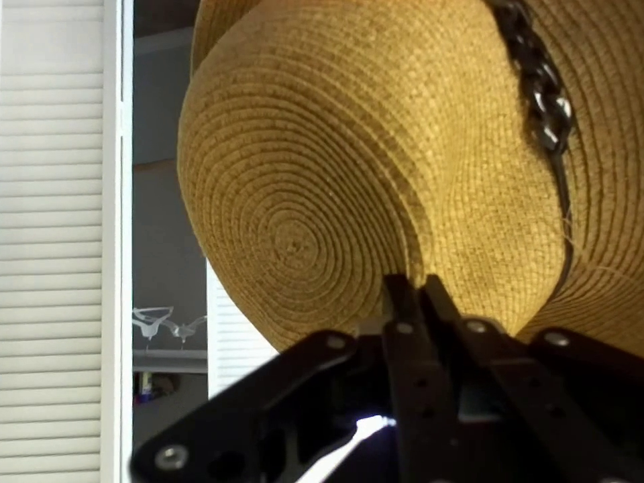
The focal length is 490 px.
Query: Can you tell how far the surface at (x=454, y=462) is from the camera?
A) 121mm
B) 28mm
C) 74mm
D) 45mm
Result: C
Query: i need the depth for the surface at (x=358, y=85)
A) 146mm
B) 288mm
Result: A
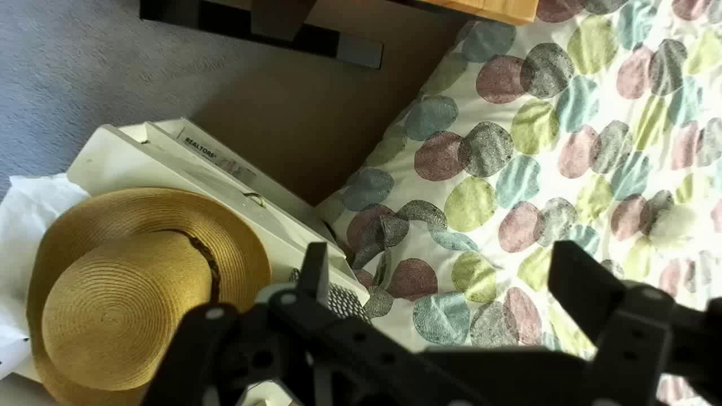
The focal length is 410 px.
Query: Can you tell how far the surface at (x=9, y=85) is from the camera?
A) 1077mm
B) 626mm
Result: A
Query: i need the depth for the surface at (x=549, y=367)
A) 131mm
B) 91mm
Result: B
